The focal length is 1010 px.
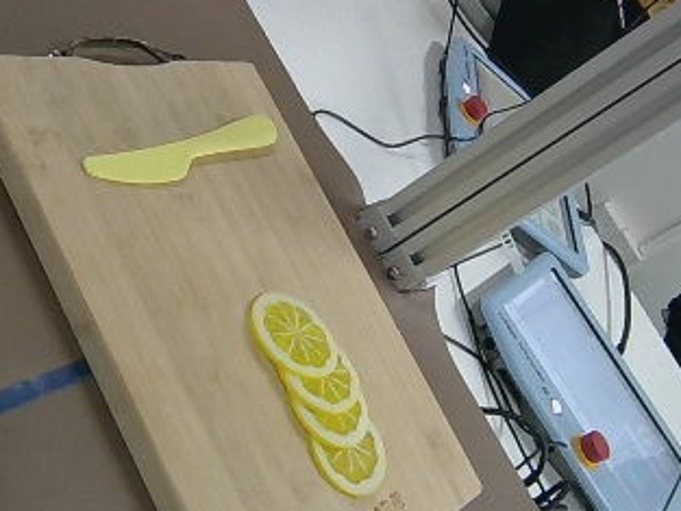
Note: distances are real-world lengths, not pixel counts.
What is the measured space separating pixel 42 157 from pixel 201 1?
26.1cm

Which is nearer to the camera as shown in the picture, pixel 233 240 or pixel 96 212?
pixel 96 212

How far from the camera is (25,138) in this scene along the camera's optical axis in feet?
1.664

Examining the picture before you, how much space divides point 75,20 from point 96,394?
0.820ft

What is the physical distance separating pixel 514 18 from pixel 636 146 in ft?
3.289

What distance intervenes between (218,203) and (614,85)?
25.1cm

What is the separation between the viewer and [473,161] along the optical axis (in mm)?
667

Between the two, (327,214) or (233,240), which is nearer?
(233,240)

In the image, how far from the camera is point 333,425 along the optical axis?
55.9 centimetres

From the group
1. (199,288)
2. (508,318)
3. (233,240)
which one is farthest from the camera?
(508,318)

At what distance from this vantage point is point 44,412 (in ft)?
1.503

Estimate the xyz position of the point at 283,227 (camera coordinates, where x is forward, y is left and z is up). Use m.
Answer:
(0.630, 0.035, 0.018)

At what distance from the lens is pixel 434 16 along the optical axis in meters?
1.335

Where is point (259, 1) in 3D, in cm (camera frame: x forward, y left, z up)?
(101.6, 8.2, 26.0)

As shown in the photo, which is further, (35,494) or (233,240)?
(233,240)

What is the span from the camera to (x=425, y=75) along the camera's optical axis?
48.01 inches

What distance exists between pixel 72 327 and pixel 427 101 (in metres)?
0.768

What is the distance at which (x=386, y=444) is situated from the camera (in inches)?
23.52

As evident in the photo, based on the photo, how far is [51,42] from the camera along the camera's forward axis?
0.584 metres

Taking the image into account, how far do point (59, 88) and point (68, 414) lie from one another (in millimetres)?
183

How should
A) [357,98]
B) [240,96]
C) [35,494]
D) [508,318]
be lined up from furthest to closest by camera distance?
[357,98] > [508,318] > [240,96] > [35,494]

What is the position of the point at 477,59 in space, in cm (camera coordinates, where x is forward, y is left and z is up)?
(128.7, -17.7, 25.3)

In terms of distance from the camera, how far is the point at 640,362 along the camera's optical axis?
49.00 inches
